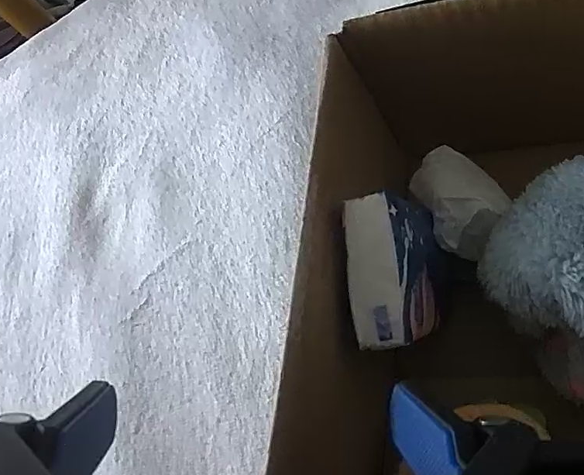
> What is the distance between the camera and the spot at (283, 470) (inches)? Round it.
6 in
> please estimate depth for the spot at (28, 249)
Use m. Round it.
0.42 m
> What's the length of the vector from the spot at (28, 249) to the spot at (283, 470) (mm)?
344 mm
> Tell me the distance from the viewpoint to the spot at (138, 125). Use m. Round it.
0.42 m
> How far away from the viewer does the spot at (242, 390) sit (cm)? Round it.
27 cm
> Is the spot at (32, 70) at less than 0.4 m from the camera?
No
